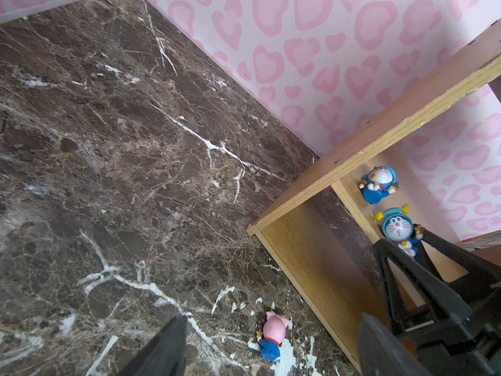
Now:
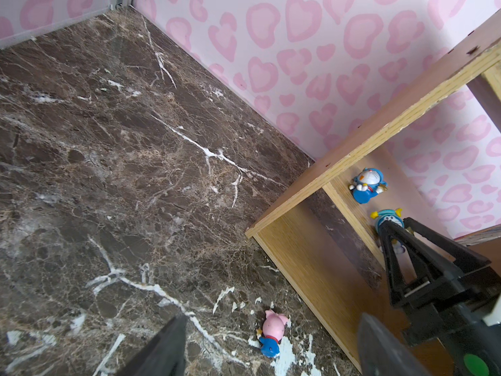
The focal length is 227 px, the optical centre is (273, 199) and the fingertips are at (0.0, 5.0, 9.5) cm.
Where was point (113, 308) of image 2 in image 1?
[105, 308]
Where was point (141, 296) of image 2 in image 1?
[136, 296]
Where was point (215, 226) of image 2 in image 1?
[215, 222]
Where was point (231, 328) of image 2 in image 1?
[230, 329]
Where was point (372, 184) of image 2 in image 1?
[384, 183]
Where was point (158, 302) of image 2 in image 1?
[153, 302]
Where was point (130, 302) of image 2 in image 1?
[124, 301]
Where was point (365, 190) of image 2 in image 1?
[377, 189]
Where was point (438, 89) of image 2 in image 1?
[467, 80]
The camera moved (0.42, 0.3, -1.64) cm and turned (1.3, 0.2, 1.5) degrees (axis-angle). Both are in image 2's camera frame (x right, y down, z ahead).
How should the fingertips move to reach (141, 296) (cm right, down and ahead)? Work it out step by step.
In image 1: (136, 296)
Lens distortion: small
Without the rotation = (136, 296) rotated by (-1.3, -0.2, -1.5) degrees = (136, 306)
Parallax in y = 306 − 296 = 10 px
Pixels from centre = 306 − 199 = 107 px
Depth = (focal length × move down − pixels from centre × move ahead) ÷ parallax = (227 × 0.3 − 107 × (-1.64)) ÷ 10 = (68.1 − (-175.48)) ÷ 10 = 243.58 ÷ 10 = 24.4 cm
Right of the camera ≈ -14.3 cm
Down from the camera ≈ 9.8 cm
Offset = (right, down, depth) − fingertips = (-14.3, 9.8, 24.4) − (0.0, 5.0, 9.5) = (-14.3, 4.8, 14.9) cm
Would closing now pinch that exact spot? no
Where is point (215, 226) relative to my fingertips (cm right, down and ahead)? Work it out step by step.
In image 1: (215, 222)
Lens distortion: small
Without the rotation = (215, 222) rotated by (-1.3, -0.2, -1.5) degrees = (215, 229)
Parallax in y = 229 − 226 = 3 px, too small to triangulate
Depth by eye ≈ 34.1 cm
Right of the camera ≈ -8.8 cm
Down from the camera ≈ 3.8 cm
Offset = (right, down, depth) − fingertips = (-8.8, 3.8, 34.1) − (0.0, 5.0, 9.5) = (-8.8, -1.2, 24.6) cm
Would closing now pinch that exact spot? no
